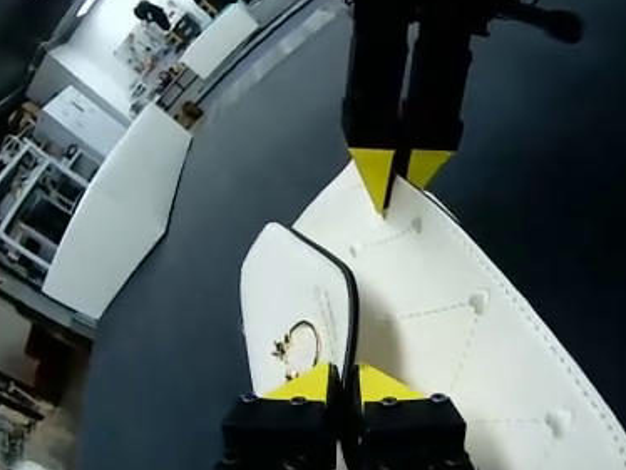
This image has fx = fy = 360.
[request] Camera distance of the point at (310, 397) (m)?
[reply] ~0.09 m
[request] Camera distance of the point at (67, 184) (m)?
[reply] ~3.39 m
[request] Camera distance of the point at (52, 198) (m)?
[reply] ~3.16 m
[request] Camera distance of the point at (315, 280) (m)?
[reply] ~0.16 m
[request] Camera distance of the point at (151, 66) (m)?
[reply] ~4.64 m
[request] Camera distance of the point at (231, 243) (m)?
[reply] ~0.37 m
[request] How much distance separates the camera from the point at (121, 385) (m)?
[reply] ~0.41 m
